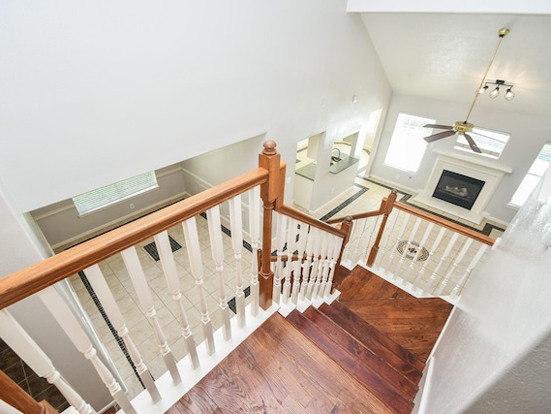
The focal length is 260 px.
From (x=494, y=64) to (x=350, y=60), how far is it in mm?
2243

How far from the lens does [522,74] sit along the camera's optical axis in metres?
4.33

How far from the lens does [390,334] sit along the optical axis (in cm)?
244

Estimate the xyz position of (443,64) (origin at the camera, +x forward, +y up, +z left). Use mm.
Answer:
(4924, 2612, -3081)

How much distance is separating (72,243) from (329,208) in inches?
227

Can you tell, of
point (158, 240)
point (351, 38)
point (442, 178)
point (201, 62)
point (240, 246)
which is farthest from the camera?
point (442, 178)

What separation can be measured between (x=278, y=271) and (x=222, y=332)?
491 millimetres

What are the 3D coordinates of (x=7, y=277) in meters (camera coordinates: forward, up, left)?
(0.63, -0.18, 0.68)

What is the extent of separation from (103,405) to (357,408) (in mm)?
2630

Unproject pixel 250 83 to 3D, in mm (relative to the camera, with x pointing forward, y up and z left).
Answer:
(3277, 1548, 324)

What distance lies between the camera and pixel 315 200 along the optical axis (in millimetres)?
6203

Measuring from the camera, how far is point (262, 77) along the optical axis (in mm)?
3385

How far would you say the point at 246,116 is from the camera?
136 inches

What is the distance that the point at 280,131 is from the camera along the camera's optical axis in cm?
407

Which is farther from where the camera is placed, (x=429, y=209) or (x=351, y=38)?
(x=429, y=209)

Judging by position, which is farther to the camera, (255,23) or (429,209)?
(429,209)

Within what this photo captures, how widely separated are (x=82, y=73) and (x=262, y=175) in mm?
1879

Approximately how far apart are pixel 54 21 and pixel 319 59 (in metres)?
3.39

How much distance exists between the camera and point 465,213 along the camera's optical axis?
6715mm

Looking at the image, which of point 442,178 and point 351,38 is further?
point 442,178

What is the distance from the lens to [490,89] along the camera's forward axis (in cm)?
514

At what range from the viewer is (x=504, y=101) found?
5370 mm

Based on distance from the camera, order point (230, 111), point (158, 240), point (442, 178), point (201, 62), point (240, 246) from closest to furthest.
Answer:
1. point (158, 240)
2. point (240, 246)
3. point (201, 62)
4. point (230, 111)
5. point (442, 178)
